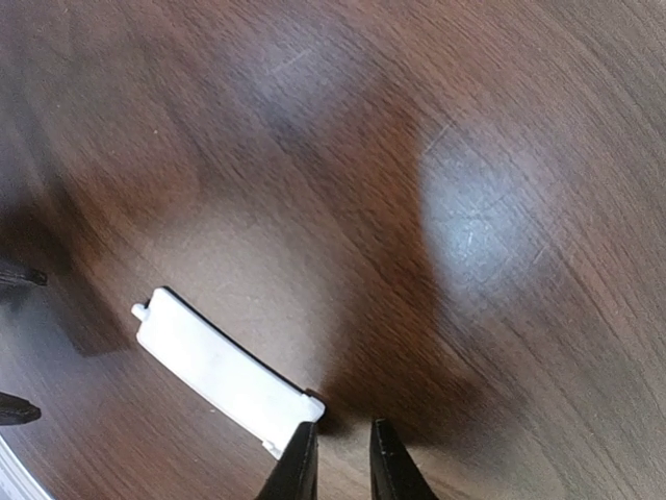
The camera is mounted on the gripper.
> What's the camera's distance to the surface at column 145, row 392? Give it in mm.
108 millimetres.
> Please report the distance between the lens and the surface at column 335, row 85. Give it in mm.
81 millimetres.
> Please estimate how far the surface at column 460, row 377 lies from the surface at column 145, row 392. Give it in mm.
107 millimetres.
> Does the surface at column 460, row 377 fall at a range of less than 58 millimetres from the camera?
No.
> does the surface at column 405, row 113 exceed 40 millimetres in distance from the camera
Yes.
